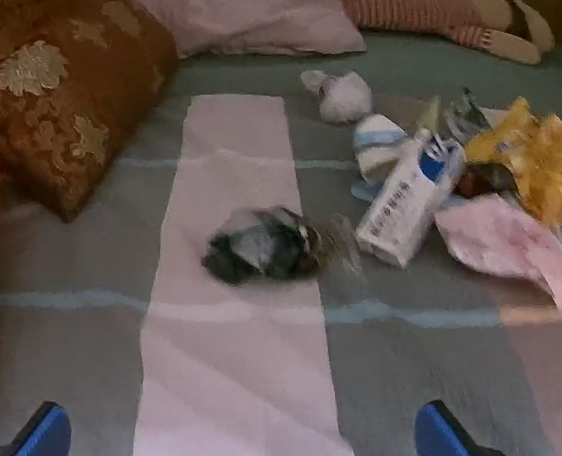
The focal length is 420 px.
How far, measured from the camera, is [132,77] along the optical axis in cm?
46.9

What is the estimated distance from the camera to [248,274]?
1.048 ft

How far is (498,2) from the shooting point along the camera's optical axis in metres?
0.923

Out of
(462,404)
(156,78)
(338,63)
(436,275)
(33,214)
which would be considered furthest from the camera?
(338,63)

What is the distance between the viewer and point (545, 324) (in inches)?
11.71

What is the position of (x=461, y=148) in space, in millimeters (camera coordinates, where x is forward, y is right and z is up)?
(364, 167, 77)

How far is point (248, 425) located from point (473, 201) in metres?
0.254

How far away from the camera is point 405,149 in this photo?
411mm

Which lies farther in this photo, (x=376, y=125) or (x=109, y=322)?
(x=376, y=125)

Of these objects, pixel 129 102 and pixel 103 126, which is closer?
pixel 103 126

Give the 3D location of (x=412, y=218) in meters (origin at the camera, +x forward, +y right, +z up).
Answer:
(0.337, 0.108, 0.010)

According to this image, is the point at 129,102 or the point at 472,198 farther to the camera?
the point at 129,102

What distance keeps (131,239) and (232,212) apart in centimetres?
9.6

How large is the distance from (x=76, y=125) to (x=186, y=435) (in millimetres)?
314

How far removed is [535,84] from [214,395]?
3.035ft

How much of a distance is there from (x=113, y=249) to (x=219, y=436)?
0.194 m

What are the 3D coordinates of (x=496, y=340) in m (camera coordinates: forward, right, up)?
(0.285, 0.166, -0.080)

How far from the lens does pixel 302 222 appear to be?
1.235 ft

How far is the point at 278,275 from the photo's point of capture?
31.4 centimetres

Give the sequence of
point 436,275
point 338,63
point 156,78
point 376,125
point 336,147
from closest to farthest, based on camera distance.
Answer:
1. point 436,275
2. point 376,125
3. point 336,147
4. point 156,78
5. point 338,63

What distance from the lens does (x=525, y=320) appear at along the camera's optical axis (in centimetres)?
30.1

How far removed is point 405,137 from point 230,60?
430 mm

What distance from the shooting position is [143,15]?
551mm
